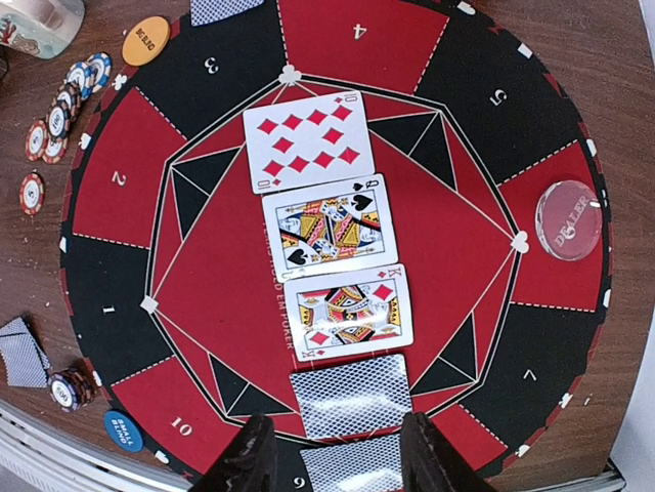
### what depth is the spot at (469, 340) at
approx. 23.9cm

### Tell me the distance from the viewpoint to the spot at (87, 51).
approx. 23.9cm

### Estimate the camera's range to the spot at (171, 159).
approx. 24.0cm

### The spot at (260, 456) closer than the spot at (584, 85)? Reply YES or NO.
YES

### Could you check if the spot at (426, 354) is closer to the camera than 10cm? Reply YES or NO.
NO

